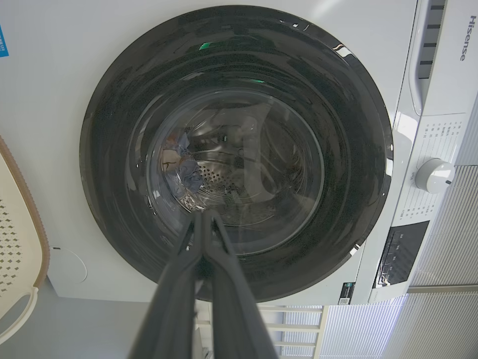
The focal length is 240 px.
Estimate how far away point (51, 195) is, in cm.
43.9
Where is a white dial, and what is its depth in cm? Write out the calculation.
Position in the image: (434, 175)
Endpoints: (427, 191), (440, 159)
Size in pixels = √((440 - 427)² + (191 - 159)²) = 35 px
Physical size ≈ 5.0 cm
Depth = focal length × physical size / size in pixels = 240 × 5.0 / 35 = 34.3 cm
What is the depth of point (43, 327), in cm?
53.9
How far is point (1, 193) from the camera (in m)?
0.360
